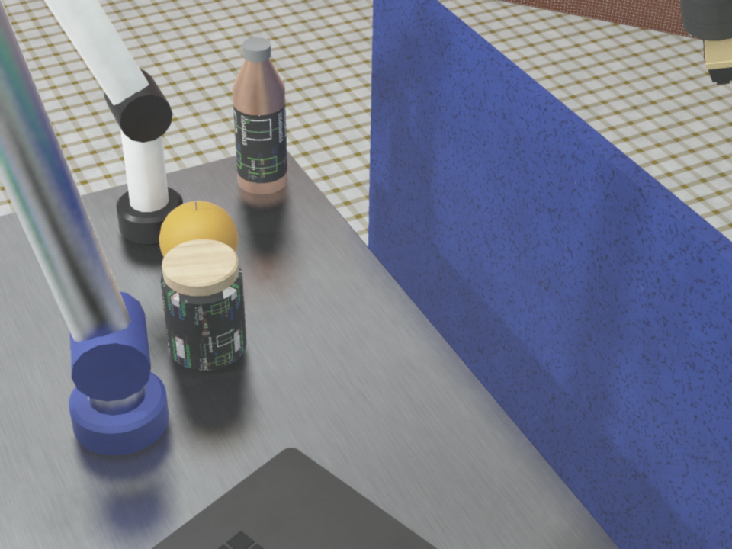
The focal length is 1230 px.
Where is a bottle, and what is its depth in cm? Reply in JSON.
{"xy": [260, 121], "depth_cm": 132.1}
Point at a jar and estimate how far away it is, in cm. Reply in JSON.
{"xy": [203, 304], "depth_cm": 109.5}
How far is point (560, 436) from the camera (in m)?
1.303
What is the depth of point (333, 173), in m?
2.845
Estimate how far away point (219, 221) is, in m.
1.226
